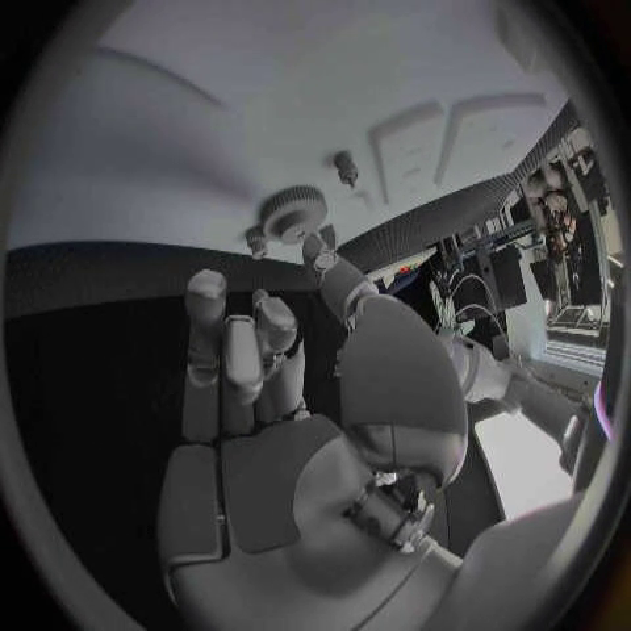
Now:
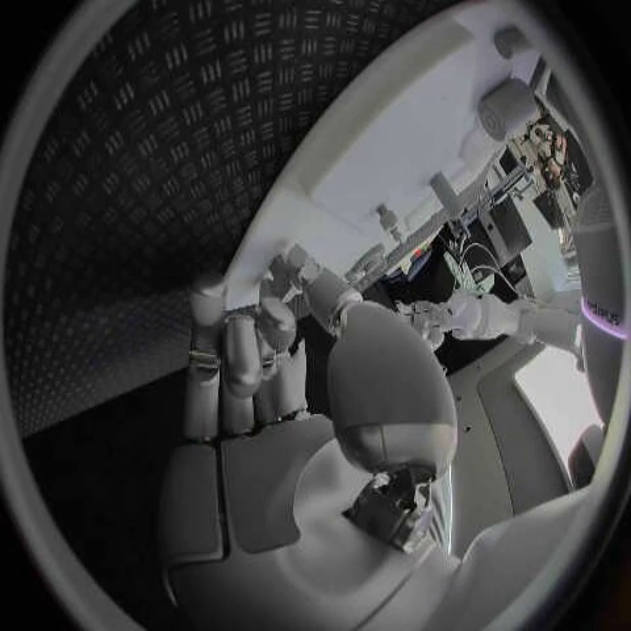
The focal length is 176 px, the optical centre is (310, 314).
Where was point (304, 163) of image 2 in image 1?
out of view
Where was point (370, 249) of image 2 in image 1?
[286, 188]
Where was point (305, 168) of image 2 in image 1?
out of view
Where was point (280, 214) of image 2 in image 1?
out of view
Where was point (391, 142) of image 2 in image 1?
out of view
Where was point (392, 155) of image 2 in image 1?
out of view
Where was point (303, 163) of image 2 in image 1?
out of view
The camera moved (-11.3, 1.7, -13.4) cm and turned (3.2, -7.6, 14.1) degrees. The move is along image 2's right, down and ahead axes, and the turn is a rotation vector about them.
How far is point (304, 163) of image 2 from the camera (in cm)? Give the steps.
Match in image 1: out of view, so can't triangulate
Estimated depth ~ 7.0 cm
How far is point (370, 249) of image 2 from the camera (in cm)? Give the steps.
Match in image 1: (286, 188)
Lens distortion: too large to triangulate
Estimated depth ~ 26.1 cm
